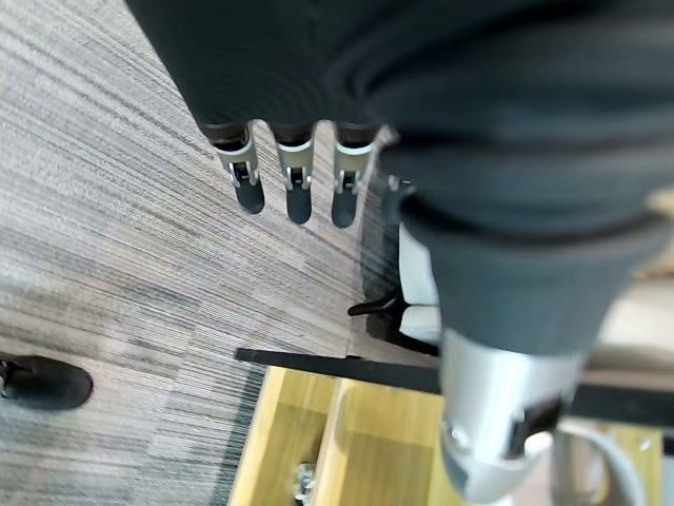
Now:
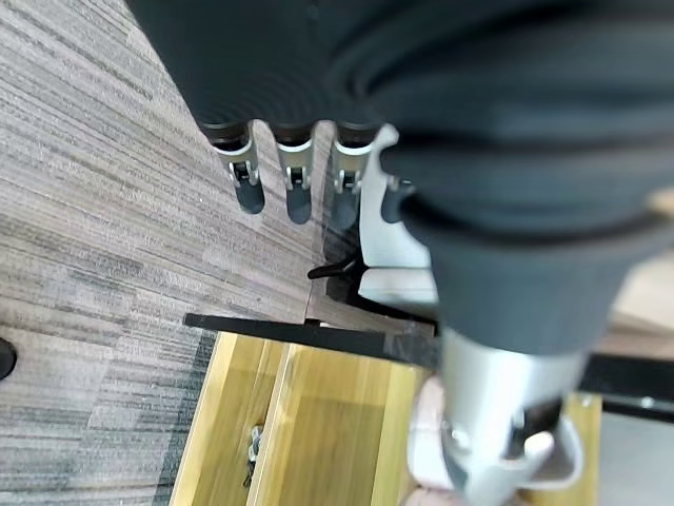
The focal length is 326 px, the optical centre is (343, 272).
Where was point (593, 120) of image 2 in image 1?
on the gripper
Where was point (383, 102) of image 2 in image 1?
on the gripper
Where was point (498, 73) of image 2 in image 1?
on the gripper
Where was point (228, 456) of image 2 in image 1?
[274, 494]
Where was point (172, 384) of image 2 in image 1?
[222, 417]
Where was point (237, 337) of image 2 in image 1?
[285, 372]
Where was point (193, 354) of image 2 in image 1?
[242, 388]
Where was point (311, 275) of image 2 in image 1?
[351, 312]
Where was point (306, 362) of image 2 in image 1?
[358, 396]
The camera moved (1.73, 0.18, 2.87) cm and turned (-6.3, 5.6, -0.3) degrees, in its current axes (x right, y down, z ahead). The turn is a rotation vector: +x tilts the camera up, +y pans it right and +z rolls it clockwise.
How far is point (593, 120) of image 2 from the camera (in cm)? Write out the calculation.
In image 1: it moves with the camera, so can't triangulate
Estimated depth ≈ 3.9 cm
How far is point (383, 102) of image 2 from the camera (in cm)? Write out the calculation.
In image 1: it moves with the camera, so can't triangulate
Estimated depth ≈ 5.6 cm
